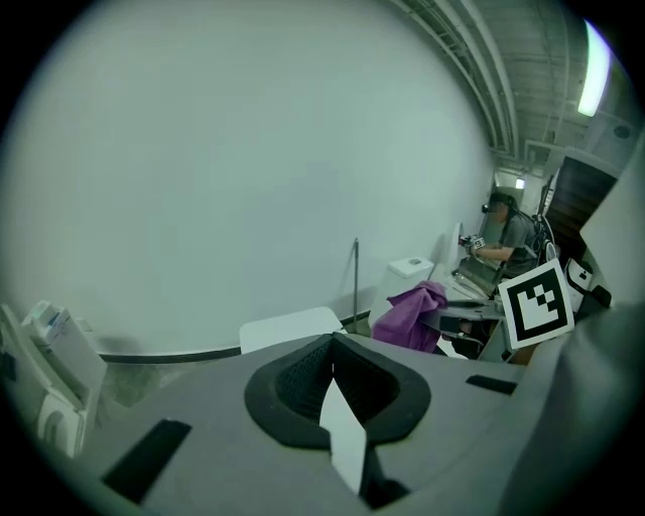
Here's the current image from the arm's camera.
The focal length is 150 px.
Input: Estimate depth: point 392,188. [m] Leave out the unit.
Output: 0.881
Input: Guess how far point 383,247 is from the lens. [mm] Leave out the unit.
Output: 1063
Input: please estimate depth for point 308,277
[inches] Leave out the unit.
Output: 34.6
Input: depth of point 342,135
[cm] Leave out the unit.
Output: 60.9
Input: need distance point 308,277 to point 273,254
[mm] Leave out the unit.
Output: 259
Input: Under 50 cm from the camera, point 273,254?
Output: No.
